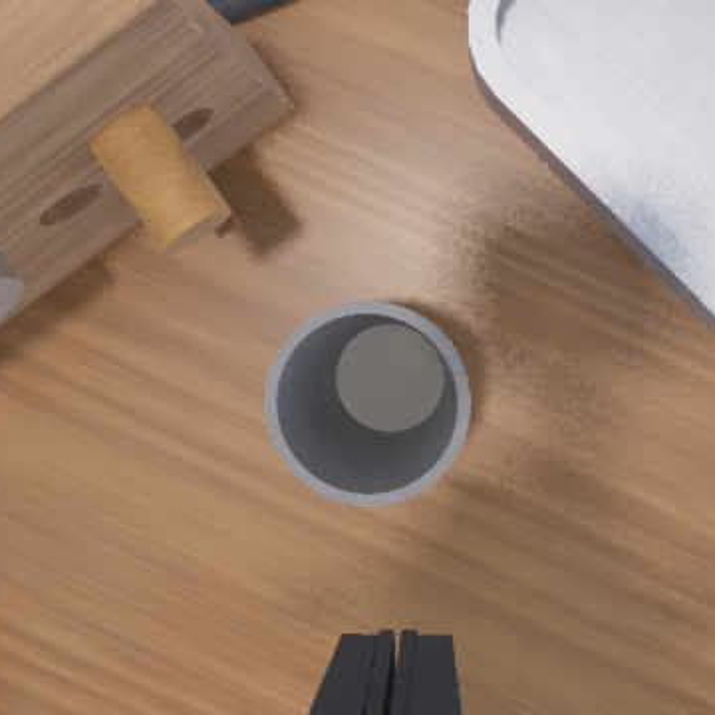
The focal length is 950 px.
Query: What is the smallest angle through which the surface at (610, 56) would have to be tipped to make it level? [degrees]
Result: 0 degrees
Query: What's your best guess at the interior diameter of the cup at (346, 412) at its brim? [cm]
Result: 4 centimeters
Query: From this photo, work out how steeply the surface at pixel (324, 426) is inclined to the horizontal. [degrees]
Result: 83 degrees
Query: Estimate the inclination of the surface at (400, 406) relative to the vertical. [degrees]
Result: 90 degrees
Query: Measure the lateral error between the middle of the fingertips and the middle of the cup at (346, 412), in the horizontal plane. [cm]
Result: 3 centimeters
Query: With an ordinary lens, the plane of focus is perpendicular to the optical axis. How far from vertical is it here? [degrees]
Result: 81 degrees
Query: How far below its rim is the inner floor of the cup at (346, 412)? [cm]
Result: 5 centimeters
